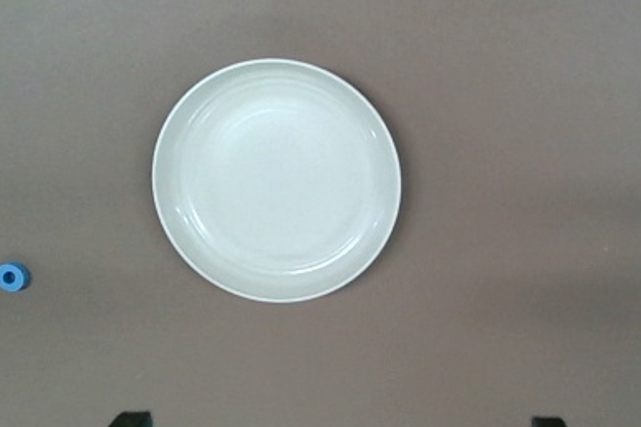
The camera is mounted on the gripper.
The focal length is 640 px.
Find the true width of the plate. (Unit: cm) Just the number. 19.9
